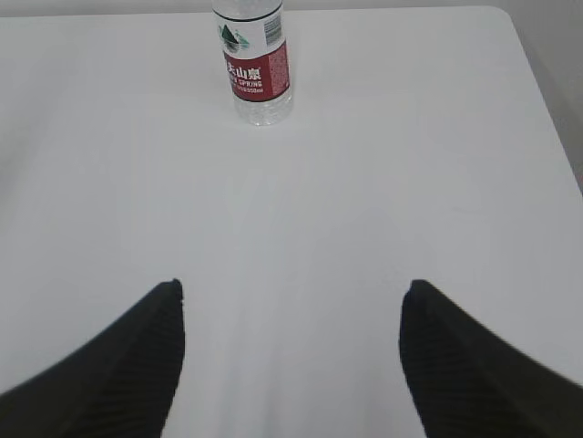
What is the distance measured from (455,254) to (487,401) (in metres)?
0.320

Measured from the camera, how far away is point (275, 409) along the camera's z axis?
0.311m

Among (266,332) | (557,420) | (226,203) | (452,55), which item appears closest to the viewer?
(557,420)

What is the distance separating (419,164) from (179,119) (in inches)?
10.33

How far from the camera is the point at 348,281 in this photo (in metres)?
0.366

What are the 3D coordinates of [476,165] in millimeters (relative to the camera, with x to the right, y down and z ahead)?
(177, -35, 433)

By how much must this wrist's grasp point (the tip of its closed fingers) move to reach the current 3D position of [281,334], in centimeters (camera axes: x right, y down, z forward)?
(-0.8, 7.5, 22.2)

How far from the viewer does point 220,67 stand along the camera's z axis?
0.551m

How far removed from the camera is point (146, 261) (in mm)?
389

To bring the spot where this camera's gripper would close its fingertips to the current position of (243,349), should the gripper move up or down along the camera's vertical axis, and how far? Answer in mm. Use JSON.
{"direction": "down", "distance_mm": 85}

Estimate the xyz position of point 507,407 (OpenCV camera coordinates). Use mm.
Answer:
(32, 30, 67)

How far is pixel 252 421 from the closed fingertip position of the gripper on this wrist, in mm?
225

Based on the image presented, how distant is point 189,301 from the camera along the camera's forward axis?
0.363 meters

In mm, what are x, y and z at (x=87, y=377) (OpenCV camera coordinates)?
(-34, 29, 74)

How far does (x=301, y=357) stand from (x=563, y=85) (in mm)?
618

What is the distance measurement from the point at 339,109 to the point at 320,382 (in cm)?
29.0

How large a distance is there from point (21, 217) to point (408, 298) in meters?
0.423

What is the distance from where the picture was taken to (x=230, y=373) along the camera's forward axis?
1.074ft

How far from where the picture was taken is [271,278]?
1.220 feet

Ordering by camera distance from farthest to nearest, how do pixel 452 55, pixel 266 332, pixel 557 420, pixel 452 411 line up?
pixel 452 55 → pixel 266 332 → pixel 452 411 → pixel 557 420

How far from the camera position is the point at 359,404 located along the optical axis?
0.309 m

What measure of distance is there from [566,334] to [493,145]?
0.632 feet

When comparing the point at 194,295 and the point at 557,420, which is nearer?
the point at 557,420

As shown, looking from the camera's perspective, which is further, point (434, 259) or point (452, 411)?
point (434, 259)

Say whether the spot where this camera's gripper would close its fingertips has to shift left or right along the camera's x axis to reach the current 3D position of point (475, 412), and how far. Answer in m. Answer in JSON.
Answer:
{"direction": "right", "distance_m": 0.033}

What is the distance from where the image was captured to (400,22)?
58.8 centimetres

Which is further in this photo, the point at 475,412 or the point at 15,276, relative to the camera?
the point at 15,276
